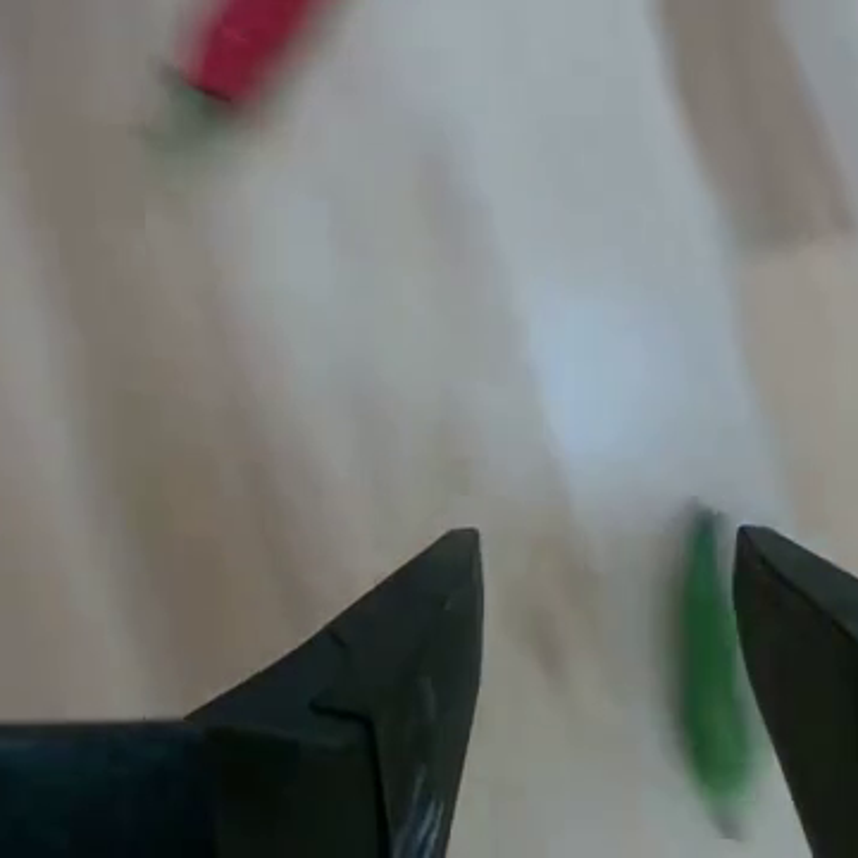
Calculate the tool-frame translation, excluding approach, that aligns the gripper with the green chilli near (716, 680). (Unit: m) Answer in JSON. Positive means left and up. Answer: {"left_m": -0.025, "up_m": -0.043}
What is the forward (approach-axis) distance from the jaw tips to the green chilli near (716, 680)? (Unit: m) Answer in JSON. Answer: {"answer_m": 0.030}
